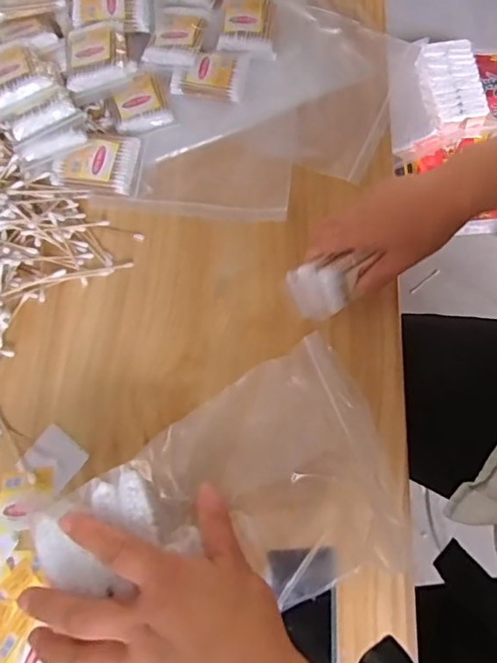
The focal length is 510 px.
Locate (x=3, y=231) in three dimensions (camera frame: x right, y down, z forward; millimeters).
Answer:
(-210, -99, 493)

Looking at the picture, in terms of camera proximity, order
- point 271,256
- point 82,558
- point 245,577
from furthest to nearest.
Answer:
point 271,256
point 82,558
point 245,577

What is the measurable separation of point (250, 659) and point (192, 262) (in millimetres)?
296

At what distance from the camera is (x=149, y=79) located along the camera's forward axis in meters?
0.506

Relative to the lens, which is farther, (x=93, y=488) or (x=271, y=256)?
(x=271, y=256)

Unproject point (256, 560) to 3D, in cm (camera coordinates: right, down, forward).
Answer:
(1.4, 15.9, 42.8)

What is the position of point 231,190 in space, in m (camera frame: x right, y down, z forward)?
(-0.013, -0.143, 0.490)

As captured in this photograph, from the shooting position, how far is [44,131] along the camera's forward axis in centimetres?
48.2

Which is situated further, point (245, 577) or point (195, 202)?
point (195, 202)

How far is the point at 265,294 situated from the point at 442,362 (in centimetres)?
18.2

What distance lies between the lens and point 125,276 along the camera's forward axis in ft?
1.609

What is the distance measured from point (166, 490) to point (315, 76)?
0.406 meters

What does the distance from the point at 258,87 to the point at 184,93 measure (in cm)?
7.6

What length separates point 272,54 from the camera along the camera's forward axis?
1.626 feet

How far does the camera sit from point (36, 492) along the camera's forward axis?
469 mm

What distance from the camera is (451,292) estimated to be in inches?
39.47

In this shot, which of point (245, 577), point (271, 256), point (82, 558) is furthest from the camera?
point (271, 256)

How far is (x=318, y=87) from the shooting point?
0.496m

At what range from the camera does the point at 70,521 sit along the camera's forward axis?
38.3 centimetres

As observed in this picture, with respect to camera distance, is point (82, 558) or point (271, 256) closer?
point (82, 558)

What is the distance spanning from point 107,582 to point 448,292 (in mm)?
835

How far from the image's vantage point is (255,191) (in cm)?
48.8

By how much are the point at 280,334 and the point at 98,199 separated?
223 millimetres
